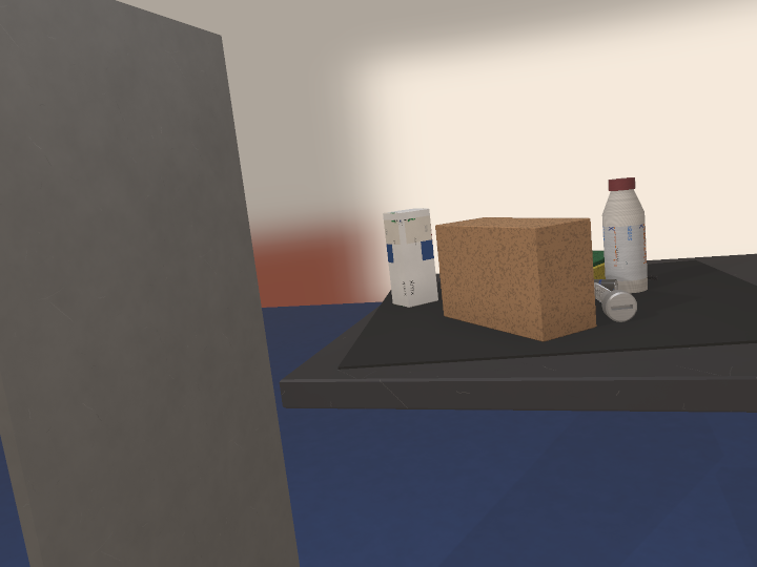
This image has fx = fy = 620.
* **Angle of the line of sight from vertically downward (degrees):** 80°
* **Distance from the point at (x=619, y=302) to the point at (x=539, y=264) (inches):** 4.2 inches
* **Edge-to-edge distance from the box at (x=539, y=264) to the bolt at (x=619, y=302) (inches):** 0.6 inches
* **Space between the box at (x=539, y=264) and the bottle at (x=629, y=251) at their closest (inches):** 5.0 inches
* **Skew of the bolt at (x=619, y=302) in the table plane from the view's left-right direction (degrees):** 86°
